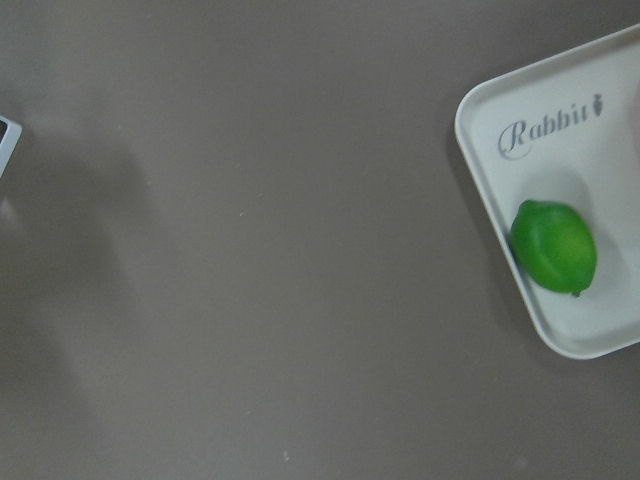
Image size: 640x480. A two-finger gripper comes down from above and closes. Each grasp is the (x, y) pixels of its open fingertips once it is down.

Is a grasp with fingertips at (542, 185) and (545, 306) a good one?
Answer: Yes

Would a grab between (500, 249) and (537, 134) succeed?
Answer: No

